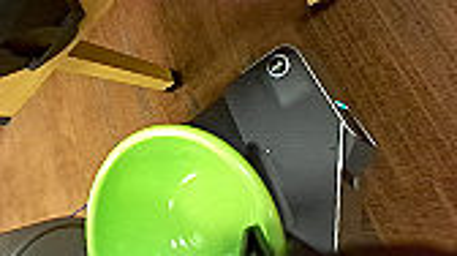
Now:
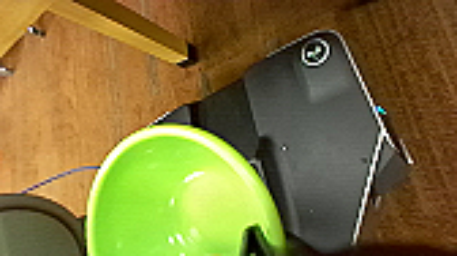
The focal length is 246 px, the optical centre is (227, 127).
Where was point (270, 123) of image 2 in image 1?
[253, 131]
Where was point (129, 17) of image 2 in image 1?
[114, 58]
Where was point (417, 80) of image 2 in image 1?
[374, 72]
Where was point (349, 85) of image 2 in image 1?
[310, 90]
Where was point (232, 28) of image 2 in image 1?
[209, 49]
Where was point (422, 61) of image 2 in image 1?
[375, 54]
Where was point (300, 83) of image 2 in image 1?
[271, 93]
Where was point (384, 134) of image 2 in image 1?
[344, 125]
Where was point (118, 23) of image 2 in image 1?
[107, 65]
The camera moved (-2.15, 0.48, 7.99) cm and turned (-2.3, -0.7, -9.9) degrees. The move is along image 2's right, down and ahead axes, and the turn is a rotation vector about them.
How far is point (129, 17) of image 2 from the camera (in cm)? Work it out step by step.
In image 1: (114, 58)
Lens distortion: small
Without the rotation = (114, 58) rotated by (2.3, 0.7, 9.9) degrees = (131, 29)
Parallax in y = 29 − 17 = 12 px
Pixels from centre = 29 − 127 = -98 px
Depth = (focal length × move down − pixels from centre × move ahead) / parallax = (246 × 0.48 − (-98) × 7.99) / 12 = (118.08 − (-783.02)) / 12 = 901.1 / 12 = 75.1 cm
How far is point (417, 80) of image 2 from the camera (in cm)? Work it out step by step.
In image 1: (374, 72)
Lens distortion: small
Without the rotation = (374, 72) rotated by (2.3, 0.7, 9.9) degrees = (388, 88)
Parallax in x = 388 − 417 = -29 px
Pixels from centre = 388 − 227 = 161 px
Depth = (focal length × move right − pixels from centre × move ahead) / parallax = (246 × (-2.15) − 161 × 7.99) / (-29) = (-528.9 − 1286.39) / (-29) = -1815.29 / (-29) = 62.6 cm
